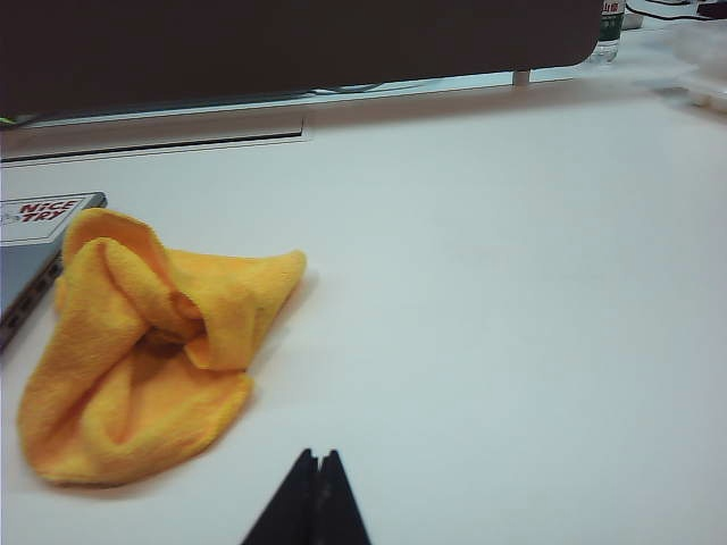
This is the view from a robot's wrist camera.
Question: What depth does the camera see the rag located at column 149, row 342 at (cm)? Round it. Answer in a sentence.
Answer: Along the camera's viewing axis, the rag located at column 149, row 342 is 31 centimeters out.

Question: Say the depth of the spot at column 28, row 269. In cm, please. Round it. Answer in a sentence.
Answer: The spot at column 28, row 269 appears at a camera distance of 37 centimeters.

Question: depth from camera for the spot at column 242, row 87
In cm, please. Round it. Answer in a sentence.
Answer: The distance from the camera to the spot at column 242, row 87 is 72 centimeters.

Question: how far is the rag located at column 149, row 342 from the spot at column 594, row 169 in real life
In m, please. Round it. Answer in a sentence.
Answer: The distance of the spot at column 594, row 169 from the rag located at column 149, row 342 is about 0.42 meters.

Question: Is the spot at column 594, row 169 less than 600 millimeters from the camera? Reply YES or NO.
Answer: YES

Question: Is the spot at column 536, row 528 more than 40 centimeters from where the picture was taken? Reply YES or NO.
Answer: NO

